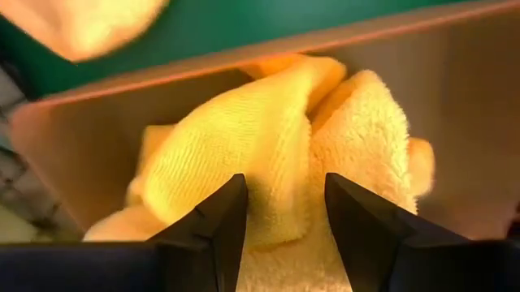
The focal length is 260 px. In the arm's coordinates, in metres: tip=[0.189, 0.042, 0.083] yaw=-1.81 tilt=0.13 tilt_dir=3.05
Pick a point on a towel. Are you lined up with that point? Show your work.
Towel: pixel (249, 134)
Going straight down, the gripper lands at: (284, 190)
Gap right in the image ≈ -0.014 m
Gap up in the image ≈ 0.019 m
Image right, in the arm's axes = (cos(yaw), sin(yaw)) = (cos(-1.81), sin(-1.81)) = (-0.237, -0.972)
Image up, in the arm's axes = (-sin(yaw), cos(yaw)) = (0.972, -0.237)
Move = gap right × image right + gap up × image up = -0.014 × (-0.237, -0.972) + 0.019 × (0.972, -0.237) = (0.022, 0.009) m
Goal = tip + move = (0.189, 0.042) + (0.022, 0.009) = (0.211, 0.051) m
Distance to move = √(0.022² + 0.009²) = 0.024 m
Lined up (within 0.02 m)? 0.024 ≥ 0.02, so no
